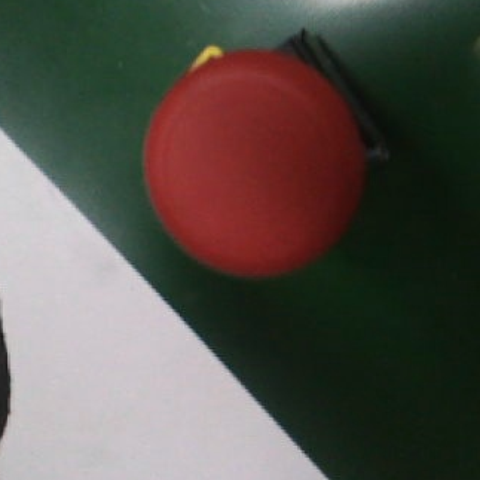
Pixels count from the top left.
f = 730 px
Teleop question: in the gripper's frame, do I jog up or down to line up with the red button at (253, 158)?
up
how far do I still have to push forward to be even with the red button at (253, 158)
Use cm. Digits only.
1.3
